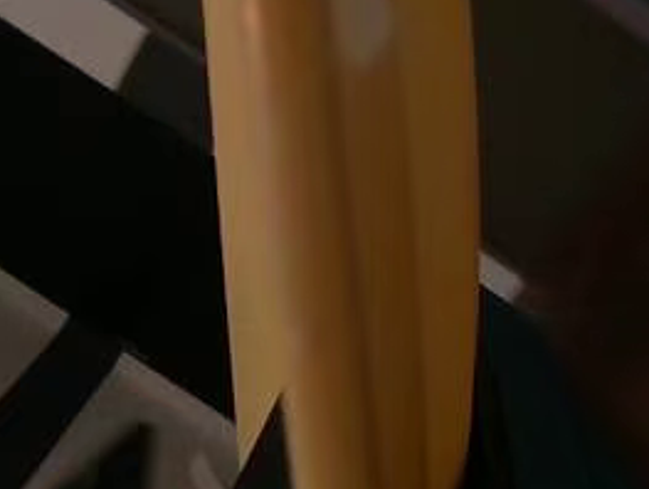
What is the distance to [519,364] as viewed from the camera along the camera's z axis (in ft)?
0.28

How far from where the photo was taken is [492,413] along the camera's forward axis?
0.267ft

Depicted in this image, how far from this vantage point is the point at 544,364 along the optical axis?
8.7 cm

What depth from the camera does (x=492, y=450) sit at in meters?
0.08
